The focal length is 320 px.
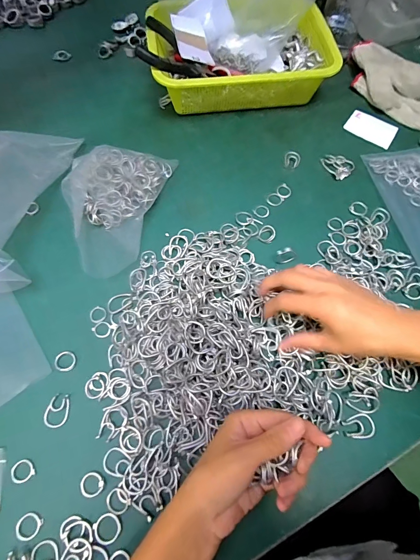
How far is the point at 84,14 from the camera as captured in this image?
58.8cm

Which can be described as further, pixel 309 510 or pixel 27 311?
pixel 27 311

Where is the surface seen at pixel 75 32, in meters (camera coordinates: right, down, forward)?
(-0.238, -0.440, 0.567)

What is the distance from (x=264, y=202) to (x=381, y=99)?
0.277 m

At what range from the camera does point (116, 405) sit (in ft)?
1.050

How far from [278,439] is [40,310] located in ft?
0.923

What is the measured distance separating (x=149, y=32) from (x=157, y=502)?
58.6 cm

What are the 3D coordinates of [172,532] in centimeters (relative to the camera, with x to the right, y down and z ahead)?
(-2.7, 18.4, 23.3)

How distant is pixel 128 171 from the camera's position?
0.406 meters

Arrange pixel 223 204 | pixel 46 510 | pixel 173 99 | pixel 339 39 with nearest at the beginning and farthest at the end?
1. pixel 46 510
2. pixel 223 204
3. pixel 173 99
4. pixel 339 39

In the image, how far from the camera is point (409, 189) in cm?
44.4

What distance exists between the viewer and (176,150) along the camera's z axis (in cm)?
46.0

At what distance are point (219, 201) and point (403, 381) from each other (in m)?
0.301

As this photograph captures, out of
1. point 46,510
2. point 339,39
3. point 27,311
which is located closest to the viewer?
point 46,510

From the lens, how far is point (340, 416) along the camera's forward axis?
12.61 inches

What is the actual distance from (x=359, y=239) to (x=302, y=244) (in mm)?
71

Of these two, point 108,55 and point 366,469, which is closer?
point 366,469

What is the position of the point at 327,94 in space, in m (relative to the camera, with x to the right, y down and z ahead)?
(0.191, -0.301, 0.517)

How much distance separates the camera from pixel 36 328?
0.350m

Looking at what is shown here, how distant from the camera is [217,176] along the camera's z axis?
45.0 cm

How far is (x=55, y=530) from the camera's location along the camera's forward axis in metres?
0.284

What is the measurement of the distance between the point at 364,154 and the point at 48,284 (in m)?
0.469

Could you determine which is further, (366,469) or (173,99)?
(173,99)
